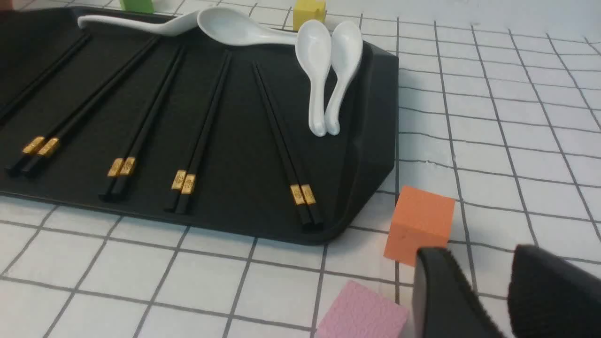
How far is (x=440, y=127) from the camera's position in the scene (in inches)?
16.50

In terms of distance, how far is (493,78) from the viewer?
1.606ft

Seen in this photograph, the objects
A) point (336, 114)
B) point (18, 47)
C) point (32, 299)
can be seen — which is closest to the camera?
point (32, 299)

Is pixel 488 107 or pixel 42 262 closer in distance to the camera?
pixel 42 262

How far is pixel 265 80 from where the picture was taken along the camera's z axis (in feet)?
1.495

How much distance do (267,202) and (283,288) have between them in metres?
0.075

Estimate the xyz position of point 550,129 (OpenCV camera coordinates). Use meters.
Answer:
(0.236, -0.046, 0.419)

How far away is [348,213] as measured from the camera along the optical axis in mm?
301

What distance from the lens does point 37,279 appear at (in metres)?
0.281

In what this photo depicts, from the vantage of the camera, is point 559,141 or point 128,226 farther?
point 559,141

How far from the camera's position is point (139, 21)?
54.0 centimetres

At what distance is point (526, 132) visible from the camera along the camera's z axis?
0.416 meters

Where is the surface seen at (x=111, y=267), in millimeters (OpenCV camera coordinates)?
(-133, 61, 288)

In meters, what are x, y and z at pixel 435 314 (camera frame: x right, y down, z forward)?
(0.024, 0.027, 0.083)

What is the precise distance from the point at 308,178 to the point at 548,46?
0.403m

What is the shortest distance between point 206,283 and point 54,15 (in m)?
0.457

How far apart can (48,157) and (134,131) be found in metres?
0.072

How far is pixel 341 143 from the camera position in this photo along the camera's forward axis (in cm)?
38.2

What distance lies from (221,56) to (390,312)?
0.370 metres

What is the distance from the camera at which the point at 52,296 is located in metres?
0.272

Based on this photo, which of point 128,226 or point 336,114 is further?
point 336,114

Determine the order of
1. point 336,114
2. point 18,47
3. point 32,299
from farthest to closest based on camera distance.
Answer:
point 18,47 → point 336,114 → point 32,299

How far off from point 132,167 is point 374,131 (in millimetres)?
202
